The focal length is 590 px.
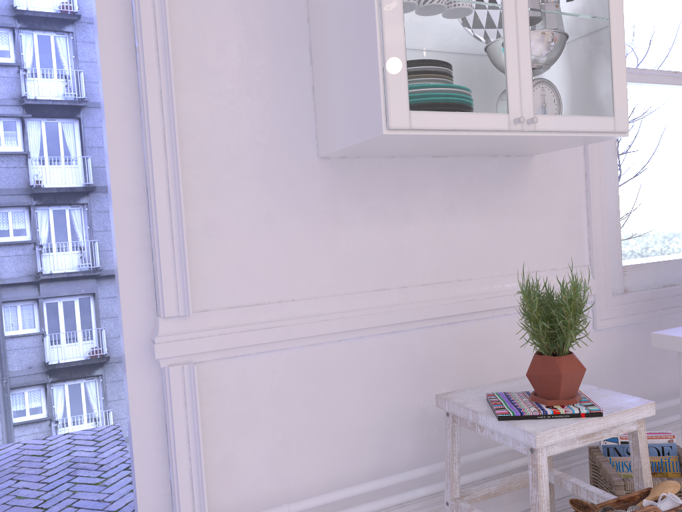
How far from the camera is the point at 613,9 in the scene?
1.68 m

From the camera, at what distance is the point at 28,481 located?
2621mm

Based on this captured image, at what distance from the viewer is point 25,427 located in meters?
4.37

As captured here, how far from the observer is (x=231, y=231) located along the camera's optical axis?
1617mm

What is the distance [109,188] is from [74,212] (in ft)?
10.7

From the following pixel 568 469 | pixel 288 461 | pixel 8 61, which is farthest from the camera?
pixel 8 61

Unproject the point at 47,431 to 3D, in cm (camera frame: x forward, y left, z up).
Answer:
(443, 220, -132)

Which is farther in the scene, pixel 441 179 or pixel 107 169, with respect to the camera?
pixel 441 179

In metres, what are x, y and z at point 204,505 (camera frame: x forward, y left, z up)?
(1.55, 0.36, -0.65)

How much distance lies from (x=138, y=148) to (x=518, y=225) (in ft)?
4.14

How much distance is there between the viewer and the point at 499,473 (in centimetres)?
194

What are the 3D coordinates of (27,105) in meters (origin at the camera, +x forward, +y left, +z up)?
(4.35, 2.31, 1.11)

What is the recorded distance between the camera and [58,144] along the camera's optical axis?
444 cm

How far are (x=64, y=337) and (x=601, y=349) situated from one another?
12.5 ft

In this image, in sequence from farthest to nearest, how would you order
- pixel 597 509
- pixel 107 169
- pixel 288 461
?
1. pixel 288 461
2. pixel 107 169
3. pixel 597 509

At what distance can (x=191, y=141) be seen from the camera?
1568mm

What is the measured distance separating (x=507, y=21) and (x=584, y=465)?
160 centimetres

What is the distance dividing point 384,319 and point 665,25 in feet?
6.29

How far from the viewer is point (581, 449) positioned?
2185mm

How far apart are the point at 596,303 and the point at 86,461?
2.39m

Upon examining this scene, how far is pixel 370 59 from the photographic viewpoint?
1401 mm

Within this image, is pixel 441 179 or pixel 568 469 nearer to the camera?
pixel 441 179

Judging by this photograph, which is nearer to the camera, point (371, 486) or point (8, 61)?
point (371, 486)
